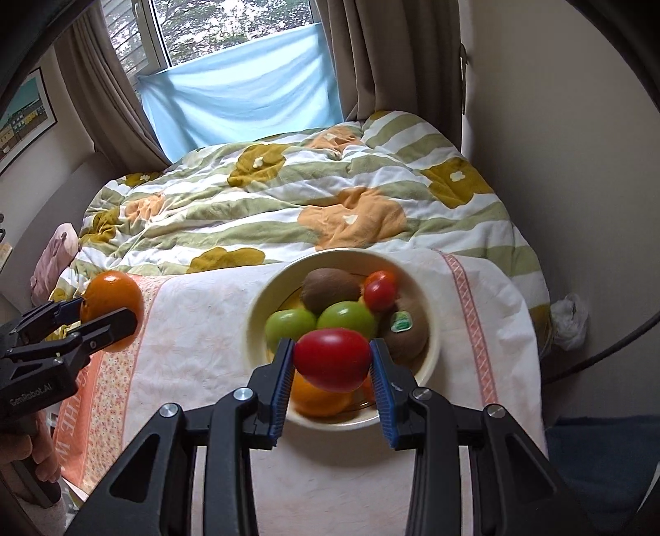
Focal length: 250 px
For this photo, is the striped floral quilt seen at (289,198) or the red tomato seen at (332,359) closer to the camera?
It looks like the red tomato is nearer.
Depth check: is the small tomato seen at (380,293) in front of the point at (286,120) from the camera's point of view? Reply YES or NO.
YES
Estimate how far the striped floral quilt seen at (289,198) lies from the red tomato seen at (332,359) in the physical scene. A rough figure will do.
Around 28 inches, point to point.
